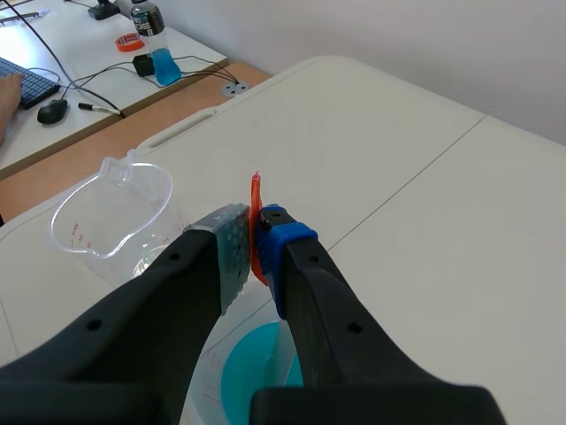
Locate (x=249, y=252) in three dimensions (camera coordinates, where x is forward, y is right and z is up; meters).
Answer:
(0.130, -0.014, -0.016)

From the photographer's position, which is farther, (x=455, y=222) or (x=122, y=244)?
(x=455, y=222)

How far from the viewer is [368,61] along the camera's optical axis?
0.68 meters

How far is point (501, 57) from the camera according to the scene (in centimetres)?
49.3

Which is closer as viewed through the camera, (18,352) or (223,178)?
(18,352)

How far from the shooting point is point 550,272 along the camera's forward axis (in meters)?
0.28

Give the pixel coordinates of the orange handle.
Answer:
[255,200]

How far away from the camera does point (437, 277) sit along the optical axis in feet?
0.96

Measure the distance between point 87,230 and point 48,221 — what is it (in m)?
0.13

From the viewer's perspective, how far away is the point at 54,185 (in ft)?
2.44

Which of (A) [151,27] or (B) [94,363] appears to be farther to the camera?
(A) [151,27]

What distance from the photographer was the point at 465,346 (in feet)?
0.84

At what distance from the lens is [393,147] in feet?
1.31

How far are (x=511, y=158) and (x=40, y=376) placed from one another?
43.0 centimetres

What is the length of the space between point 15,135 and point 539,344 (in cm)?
110.0

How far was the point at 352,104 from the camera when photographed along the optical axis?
45.9 centimetres

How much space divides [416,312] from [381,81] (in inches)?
13.40

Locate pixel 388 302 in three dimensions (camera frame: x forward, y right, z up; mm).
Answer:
(283, 82, -75)
